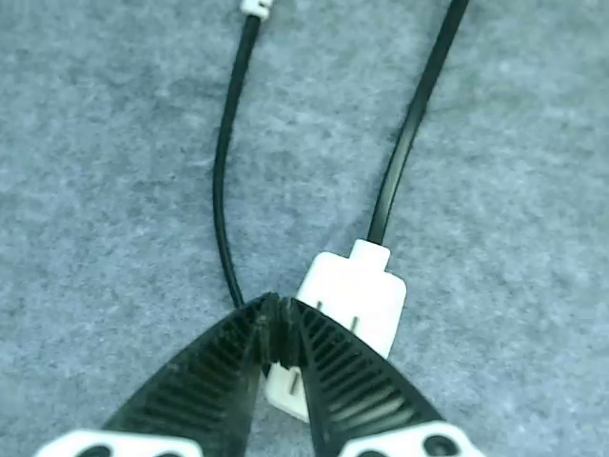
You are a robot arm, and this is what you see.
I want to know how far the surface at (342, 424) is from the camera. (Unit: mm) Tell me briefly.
Its depth is about 82 mm.
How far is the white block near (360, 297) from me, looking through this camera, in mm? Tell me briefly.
Somewhere near 130 mm.
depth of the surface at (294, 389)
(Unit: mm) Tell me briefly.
122 mm or so.
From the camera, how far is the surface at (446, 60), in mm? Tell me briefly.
Roughly 144 mm from the viewpoint.
